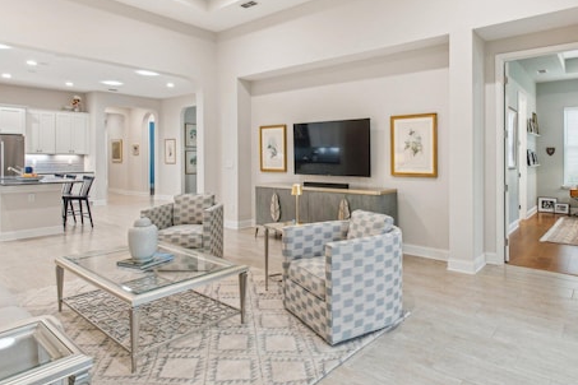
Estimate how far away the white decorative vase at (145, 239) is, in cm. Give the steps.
Endpoints: (143, 216), (143, 261)
Actual size ≈ 35.6 cm
Size in pixels = 261 - 216 = 45 px
Focal length ≈ 380 px
Depth = focal length × actual size / size in pixels = 380 × 35.6 / 45 = 300.6 cm
